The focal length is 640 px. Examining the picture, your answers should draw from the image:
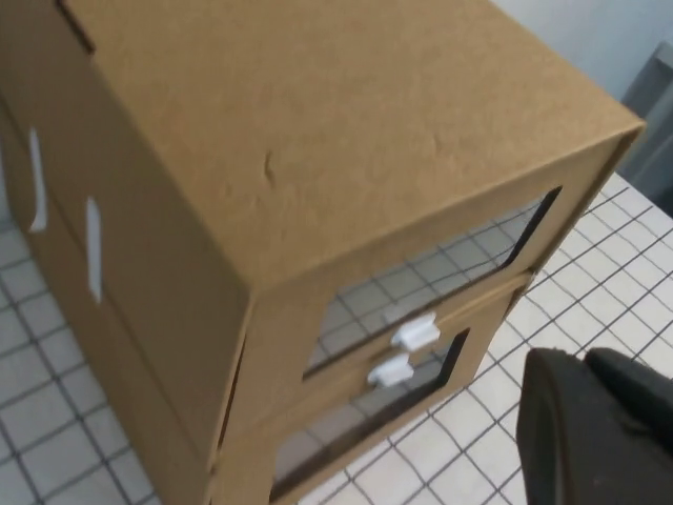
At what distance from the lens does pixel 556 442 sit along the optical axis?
8.7cm

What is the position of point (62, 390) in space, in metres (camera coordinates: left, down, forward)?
(0.176, 0.086, 0.423)

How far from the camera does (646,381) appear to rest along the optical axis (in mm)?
98

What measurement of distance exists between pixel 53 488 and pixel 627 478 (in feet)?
1.265

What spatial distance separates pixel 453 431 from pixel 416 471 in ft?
0.141

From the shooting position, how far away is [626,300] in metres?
0.567

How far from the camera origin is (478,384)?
47.9 centimetres

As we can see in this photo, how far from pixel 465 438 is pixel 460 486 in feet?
0.117

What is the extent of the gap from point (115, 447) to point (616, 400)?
37.4 cm

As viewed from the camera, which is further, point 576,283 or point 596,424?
point 576,283

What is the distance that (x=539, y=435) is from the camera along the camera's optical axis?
4.07 inches

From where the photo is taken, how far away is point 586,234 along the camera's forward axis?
612mm

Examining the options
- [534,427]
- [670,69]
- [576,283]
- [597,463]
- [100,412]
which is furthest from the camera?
[670,69]

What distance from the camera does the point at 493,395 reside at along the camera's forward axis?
0.475 metres

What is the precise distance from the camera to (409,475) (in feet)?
1.389

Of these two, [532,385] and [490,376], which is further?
[490,376]

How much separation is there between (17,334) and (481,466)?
0.330 m

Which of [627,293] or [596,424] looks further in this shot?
[627,293]

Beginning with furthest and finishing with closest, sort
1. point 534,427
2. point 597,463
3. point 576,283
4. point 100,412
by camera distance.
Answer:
point 576,283 > point 100,412 > point 534,427 > point 597,463

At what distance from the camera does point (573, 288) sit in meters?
0.562

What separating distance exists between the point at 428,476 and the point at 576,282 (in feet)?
0.798

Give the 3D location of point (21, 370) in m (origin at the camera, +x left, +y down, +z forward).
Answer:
(0.204, 0.073, 0.426)

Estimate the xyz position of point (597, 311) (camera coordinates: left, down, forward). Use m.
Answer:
(-0.230, 0.044, 0.551)
